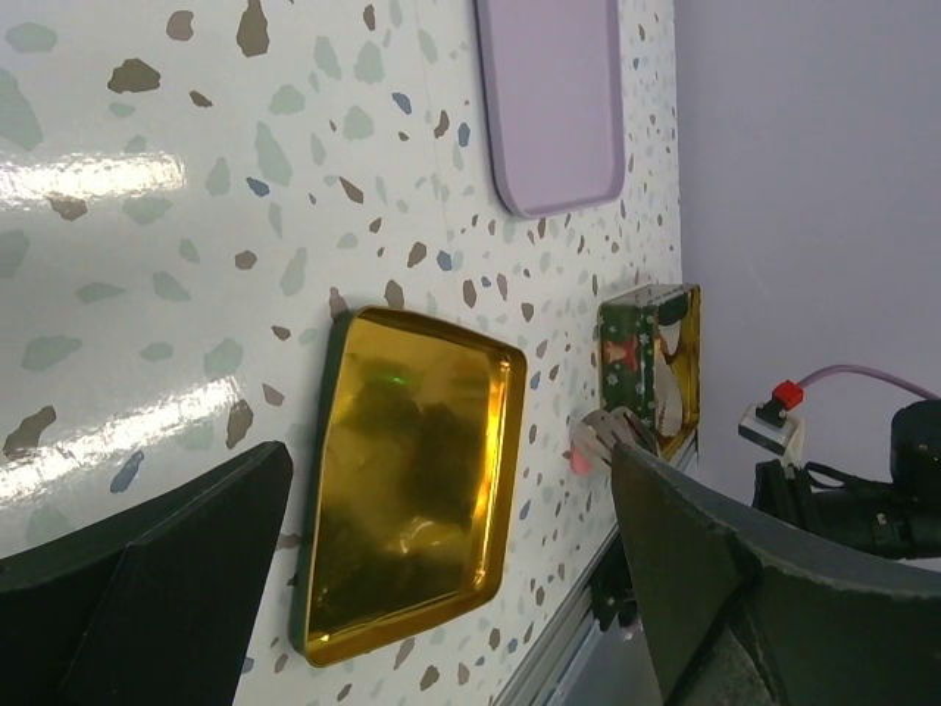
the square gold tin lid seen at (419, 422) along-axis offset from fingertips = 12 cm
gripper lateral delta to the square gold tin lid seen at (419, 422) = 3 cm left
